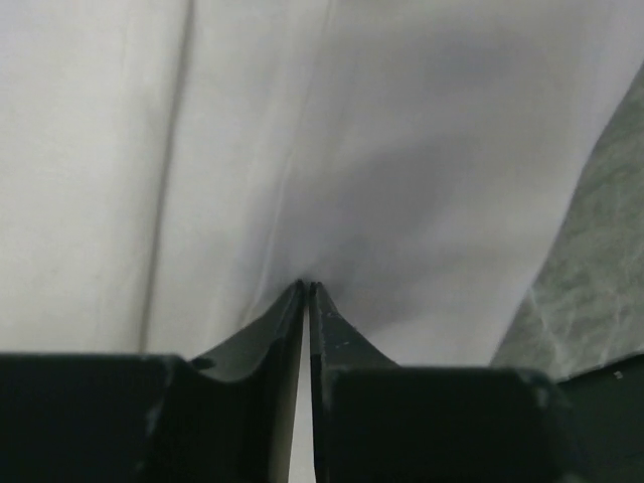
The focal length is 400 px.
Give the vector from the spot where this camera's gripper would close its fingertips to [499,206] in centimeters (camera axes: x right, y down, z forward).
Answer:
(7.4, -3.2, 0.0)

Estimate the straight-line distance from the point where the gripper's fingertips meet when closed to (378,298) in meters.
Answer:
0.031

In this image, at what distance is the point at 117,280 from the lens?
14.0cm

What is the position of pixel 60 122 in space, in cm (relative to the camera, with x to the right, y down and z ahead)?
(-8.1, -3.8, 12.1)

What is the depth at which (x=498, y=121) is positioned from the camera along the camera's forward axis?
0.459ft

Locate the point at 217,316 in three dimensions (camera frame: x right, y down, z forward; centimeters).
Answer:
(-3.9, 2.7, 14.9)

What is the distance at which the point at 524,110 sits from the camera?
14.0 centimetres

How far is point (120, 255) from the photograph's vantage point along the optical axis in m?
0.136

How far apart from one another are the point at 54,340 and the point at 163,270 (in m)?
0.052

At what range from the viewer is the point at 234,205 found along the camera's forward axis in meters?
0.136

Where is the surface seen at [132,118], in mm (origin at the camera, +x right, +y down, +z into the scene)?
(-58, -39, 121)

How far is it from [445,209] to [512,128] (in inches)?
1.47

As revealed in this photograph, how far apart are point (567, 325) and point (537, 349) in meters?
0.017

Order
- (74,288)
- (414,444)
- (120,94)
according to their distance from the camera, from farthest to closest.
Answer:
(74,288)
(120,94)
(414,444)

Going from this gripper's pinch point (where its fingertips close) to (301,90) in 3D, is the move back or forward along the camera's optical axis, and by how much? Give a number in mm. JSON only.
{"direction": "back", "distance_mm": 23}

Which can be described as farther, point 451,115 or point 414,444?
point 451,115

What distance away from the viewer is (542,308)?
17.4 cm

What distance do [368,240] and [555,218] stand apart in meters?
0.077

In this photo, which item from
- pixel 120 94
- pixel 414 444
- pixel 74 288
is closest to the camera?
pixel 414 444

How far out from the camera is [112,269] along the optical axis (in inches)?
5.44

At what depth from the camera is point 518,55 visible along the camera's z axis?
0.435 ft

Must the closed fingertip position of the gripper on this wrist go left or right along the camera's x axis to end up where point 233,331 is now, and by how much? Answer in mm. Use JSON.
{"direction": "left", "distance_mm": 28}

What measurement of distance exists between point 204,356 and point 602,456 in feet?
0.793

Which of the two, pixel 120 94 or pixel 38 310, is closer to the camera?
pixel 120 94

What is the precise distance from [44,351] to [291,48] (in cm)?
14.2

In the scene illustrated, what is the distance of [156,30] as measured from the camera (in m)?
0.113

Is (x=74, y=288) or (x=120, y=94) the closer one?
(x=120, y=94)
